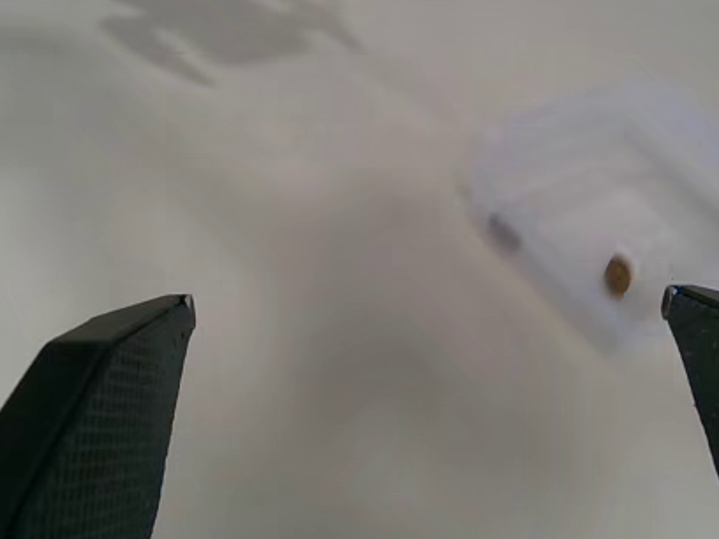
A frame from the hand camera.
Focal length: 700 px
which of the spot at pixel (118, 80) and the spot at pixel (50, 532) does the camera see from farther away the spot at pixel (118, 80)
which of the spot at pixel (215, 27) and the spot at pixel (622, 198) does the camera see from farther away the spot at pixel (215, 27)
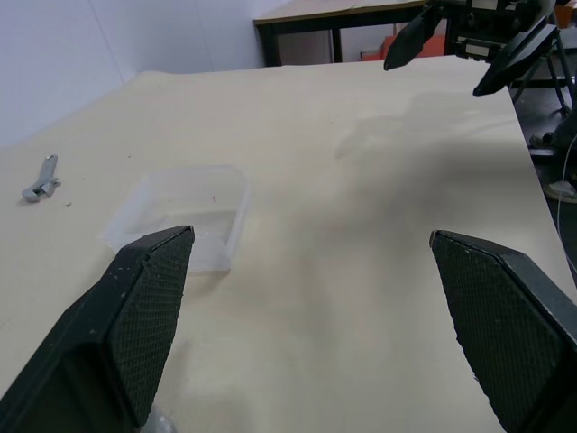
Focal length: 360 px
which of the spot at pixel (5, 145) and the spot at pixel (299, 280) does the camera see from farther away the spot at pixel (5, 145)
which of the spot at pixel (398, 117) and the spot at pixel (295, 359) does the camera see from farther away the spot at pixel (398, 117)
